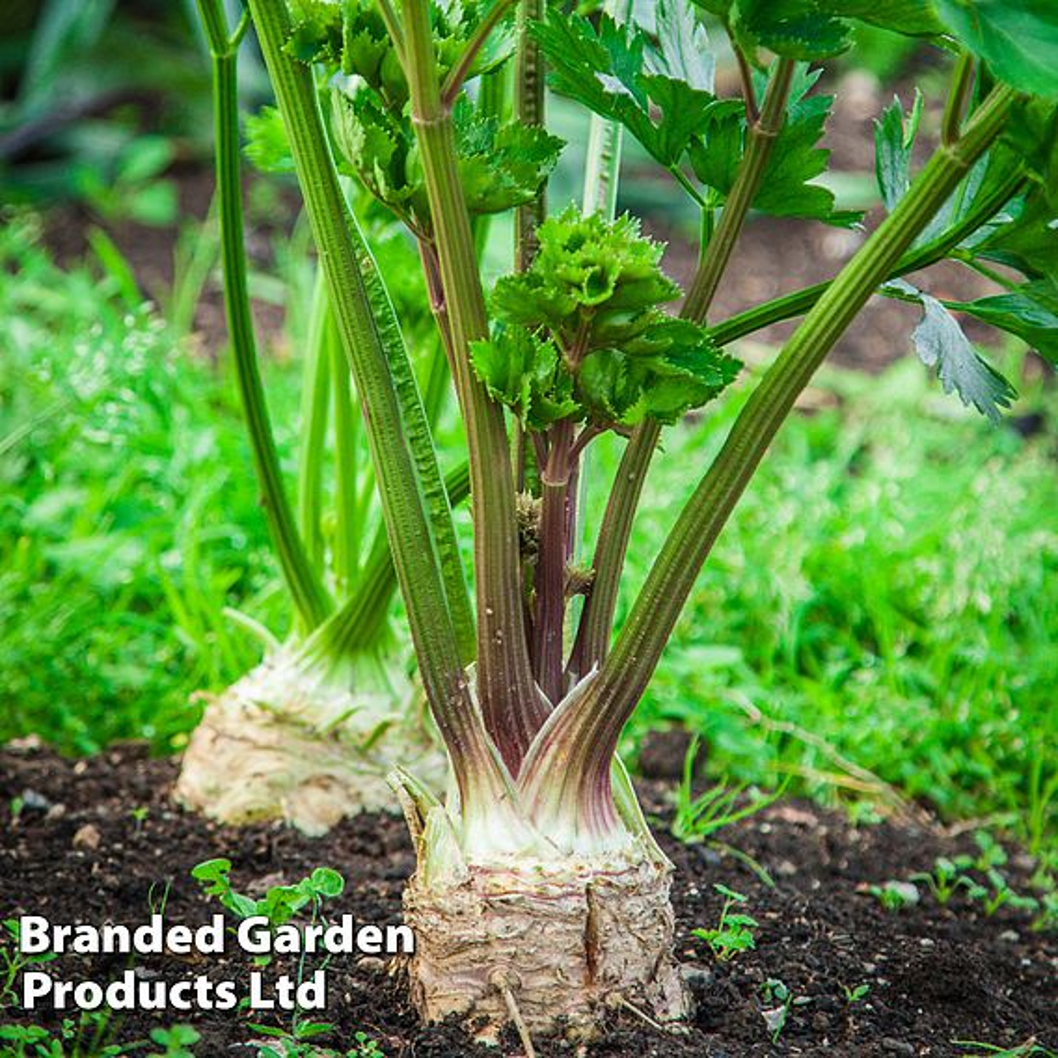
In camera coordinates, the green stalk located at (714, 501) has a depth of 32.6 inches.
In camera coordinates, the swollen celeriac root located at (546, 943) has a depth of 33.5 inches.
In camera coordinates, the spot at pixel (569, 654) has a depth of 35.6 inches.
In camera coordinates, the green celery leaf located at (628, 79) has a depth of 32.4 inches.
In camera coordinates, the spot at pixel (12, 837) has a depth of 42.7 inches.
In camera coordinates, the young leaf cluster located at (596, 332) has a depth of 31.9 inches.
